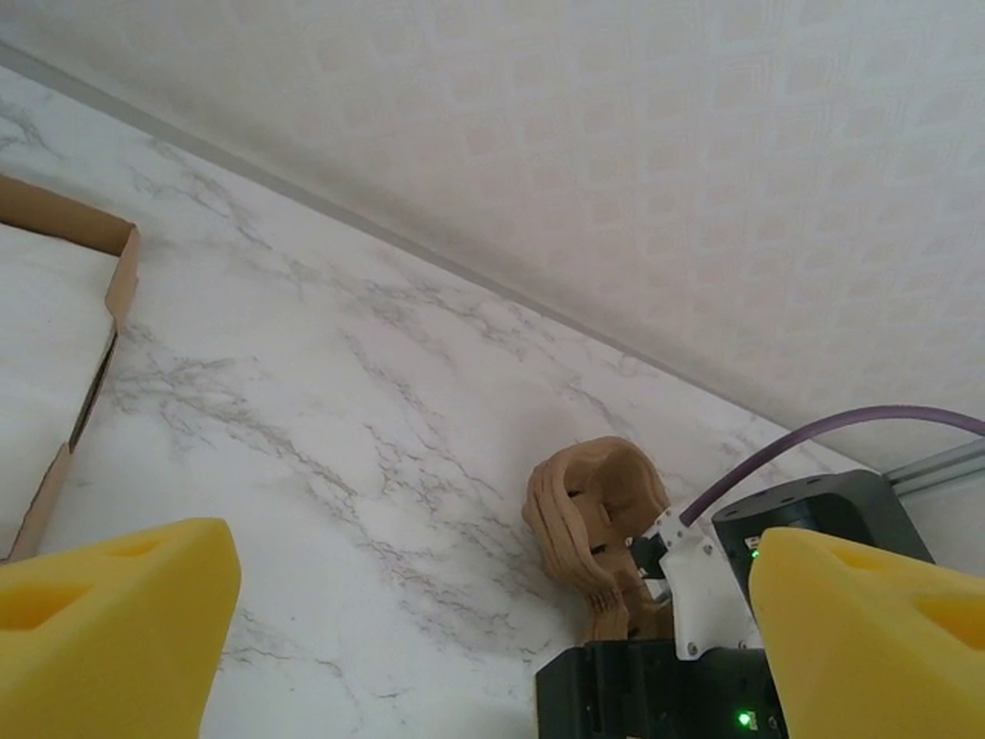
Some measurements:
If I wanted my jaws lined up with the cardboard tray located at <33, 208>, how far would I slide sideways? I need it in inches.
About 11.0in left, I think.

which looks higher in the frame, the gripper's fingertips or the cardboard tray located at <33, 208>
In the frame, the cardboard tray located at <33, 208> appears higher than the gripper's fingertips.

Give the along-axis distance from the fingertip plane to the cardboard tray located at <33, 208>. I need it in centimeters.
Approximately 28.3cm.

